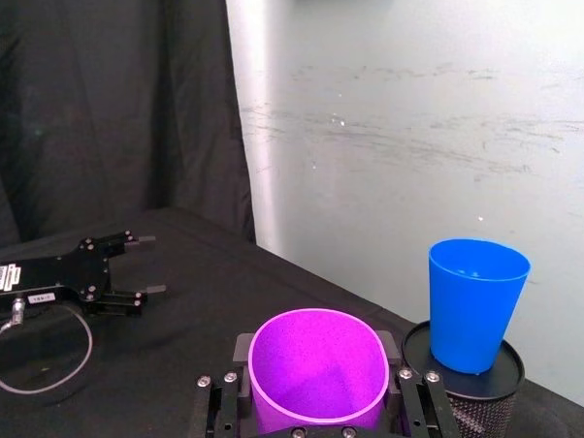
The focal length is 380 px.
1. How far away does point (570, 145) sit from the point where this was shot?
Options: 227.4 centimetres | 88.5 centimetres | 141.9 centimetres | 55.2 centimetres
55.2 centimetres
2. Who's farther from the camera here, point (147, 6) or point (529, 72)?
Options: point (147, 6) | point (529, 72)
point (147, 6)
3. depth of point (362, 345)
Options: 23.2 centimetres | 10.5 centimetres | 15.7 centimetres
15.7 centimetres
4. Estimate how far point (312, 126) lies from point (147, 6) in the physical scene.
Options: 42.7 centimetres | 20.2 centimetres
42.7 centimetres
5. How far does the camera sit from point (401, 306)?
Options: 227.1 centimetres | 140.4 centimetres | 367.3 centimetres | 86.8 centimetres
86.8 centimetres
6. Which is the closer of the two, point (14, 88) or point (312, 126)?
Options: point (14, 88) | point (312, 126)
point (14, 88)
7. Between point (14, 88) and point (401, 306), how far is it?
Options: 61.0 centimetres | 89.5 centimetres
89.5 centimetres
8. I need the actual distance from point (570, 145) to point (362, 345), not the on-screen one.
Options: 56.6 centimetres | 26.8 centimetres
56.6 centimetres
